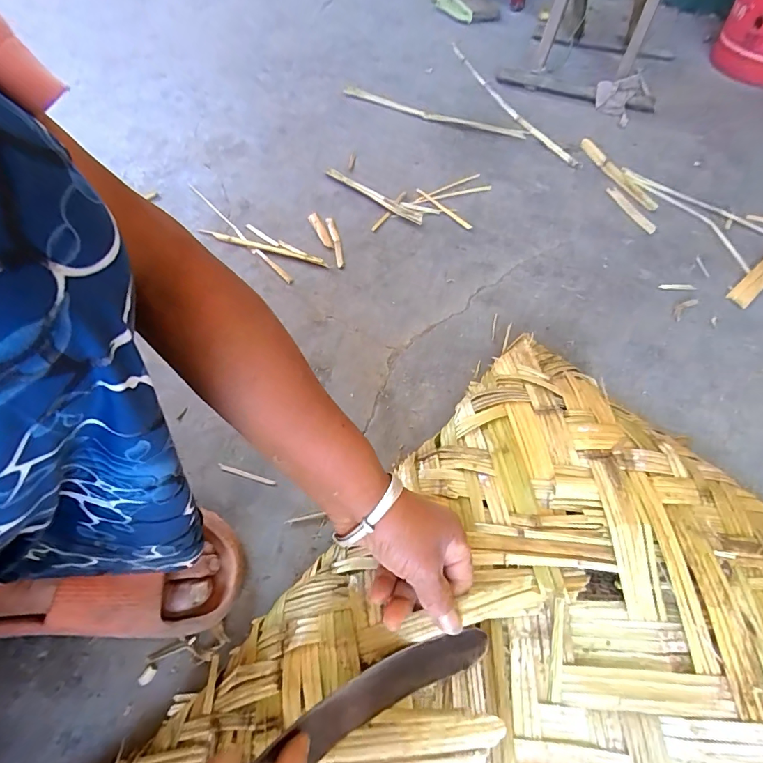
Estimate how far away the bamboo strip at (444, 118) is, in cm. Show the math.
Opposite edges: (343, 93), (525, 138)
True size ≈ 36.8 cm
Size in pixels = √((525 - 343)² + (138 - 93)²) = 187 px
Focal length ≈ 430 px
Depth = focal length · true size / size in pixels = 430 · 36.8 / 187 = 84.6 cm
